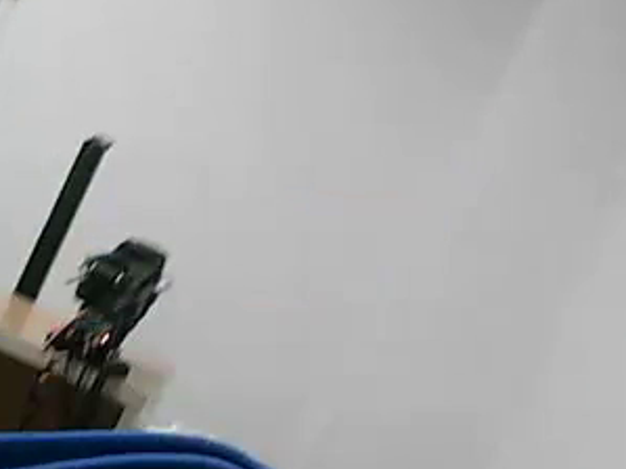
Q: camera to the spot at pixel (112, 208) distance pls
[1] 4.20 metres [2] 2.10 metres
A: [2] 2.10 metres
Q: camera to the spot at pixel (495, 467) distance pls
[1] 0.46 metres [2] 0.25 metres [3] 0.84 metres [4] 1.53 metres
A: [4] 1.53 metres
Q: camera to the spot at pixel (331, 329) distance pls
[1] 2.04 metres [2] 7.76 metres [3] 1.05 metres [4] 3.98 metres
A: [1] 2.04 metres
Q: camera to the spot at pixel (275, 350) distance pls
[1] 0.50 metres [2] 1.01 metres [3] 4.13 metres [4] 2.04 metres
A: [4] 2.04 metres
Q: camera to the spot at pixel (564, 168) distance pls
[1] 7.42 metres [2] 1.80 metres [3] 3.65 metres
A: [2] 1.80 metres
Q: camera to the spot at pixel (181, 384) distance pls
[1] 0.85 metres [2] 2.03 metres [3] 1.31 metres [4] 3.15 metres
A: [2] 2.03 metres
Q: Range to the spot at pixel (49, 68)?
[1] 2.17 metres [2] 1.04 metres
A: [1] 2.17 metres
